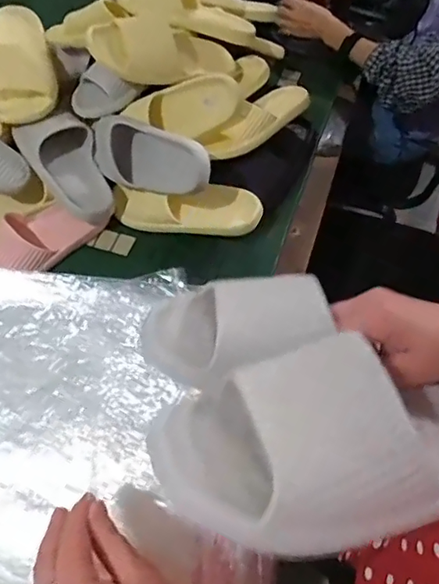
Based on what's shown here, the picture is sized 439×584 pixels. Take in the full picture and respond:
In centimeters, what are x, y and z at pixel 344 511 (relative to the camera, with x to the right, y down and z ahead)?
(6.7, 11.7, 27.4)

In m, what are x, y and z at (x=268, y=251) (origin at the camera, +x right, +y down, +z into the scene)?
(0.097, -0.080, 0.987)

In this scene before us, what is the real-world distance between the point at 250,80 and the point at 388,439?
2.878 ft

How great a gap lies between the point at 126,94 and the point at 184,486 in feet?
2.50

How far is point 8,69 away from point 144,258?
0.38 metres

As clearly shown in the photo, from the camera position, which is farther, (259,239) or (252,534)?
(259,239)

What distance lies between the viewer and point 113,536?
0.36 m

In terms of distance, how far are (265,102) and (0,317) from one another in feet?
2.37

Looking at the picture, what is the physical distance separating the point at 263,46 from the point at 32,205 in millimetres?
545

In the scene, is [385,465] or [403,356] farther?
[403,356]

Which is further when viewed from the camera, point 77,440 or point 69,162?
point 69,162

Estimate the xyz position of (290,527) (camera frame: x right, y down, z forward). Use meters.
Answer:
(0.038, 0.122, 0.269)

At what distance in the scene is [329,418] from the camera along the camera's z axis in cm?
29.0

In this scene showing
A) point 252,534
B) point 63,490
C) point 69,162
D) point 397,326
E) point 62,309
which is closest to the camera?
point 252,534

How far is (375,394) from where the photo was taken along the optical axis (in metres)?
0.30

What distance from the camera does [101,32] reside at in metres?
0.82

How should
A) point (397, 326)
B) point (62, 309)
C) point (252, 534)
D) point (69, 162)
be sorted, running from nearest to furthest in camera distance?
point (252, 534), point (397, 326), point (62, 309), point (69, 162)

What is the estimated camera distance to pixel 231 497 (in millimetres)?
280

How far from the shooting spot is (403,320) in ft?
1.15

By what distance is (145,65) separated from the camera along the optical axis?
33.45 inches

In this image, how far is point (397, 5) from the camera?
1295 mm

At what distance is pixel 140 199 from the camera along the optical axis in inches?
34.98

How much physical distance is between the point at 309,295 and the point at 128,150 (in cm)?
55.0
